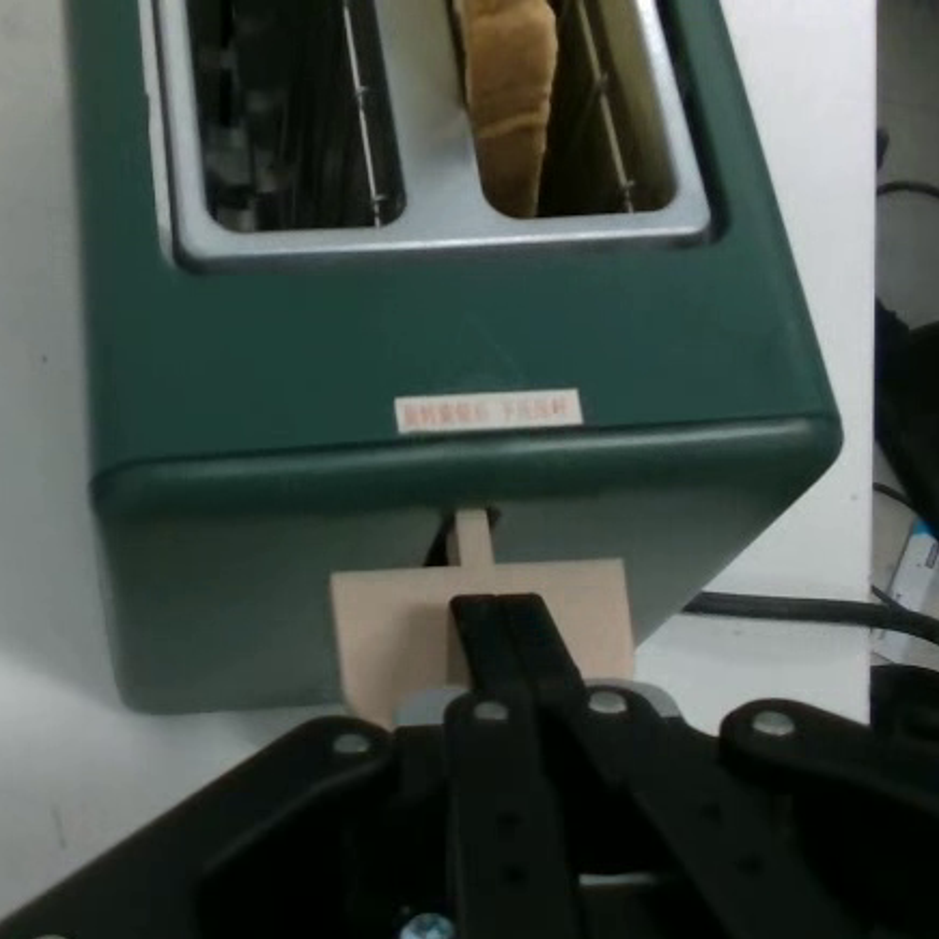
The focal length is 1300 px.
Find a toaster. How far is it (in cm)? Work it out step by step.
Position in the image: (343, 354)
Opposite edges: (87, 357), (810, 326)
Size in the image = sqrt((810 - 87)**2 + (357 - 326)**2) = 724 px
True size ~ 12.1 cm
Depth = focal length * true size / size in the image = 1300 * 12.1 / 724 = 21.7 cm
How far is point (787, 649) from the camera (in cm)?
36.8
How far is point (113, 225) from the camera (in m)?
0.219
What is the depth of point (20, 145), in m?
0.411
